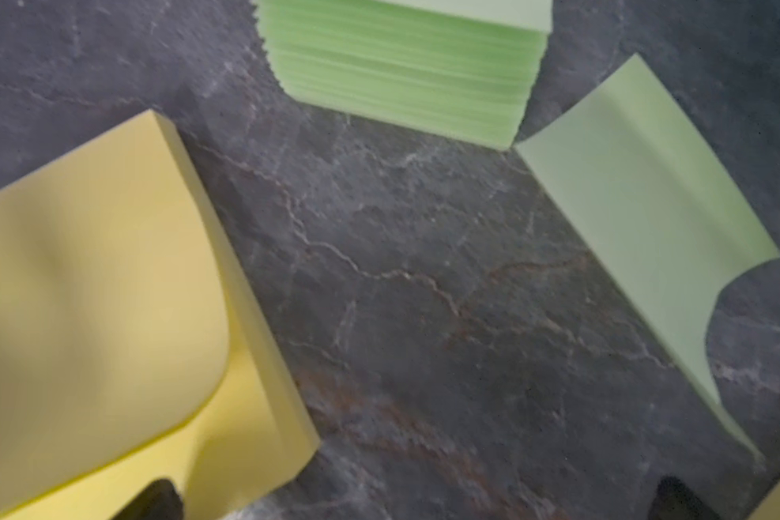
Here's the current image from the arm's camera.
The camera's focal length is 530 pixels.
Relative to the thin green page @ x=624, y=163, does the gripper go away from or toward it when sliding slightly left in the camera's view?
away from
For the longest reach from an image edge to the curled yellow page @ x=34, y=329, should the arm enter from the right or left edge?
right
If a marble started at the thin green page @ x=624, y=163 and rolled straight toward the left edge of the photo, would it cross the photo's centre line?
yes
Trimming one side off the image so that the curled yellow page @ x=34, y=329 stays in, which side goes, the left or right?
right
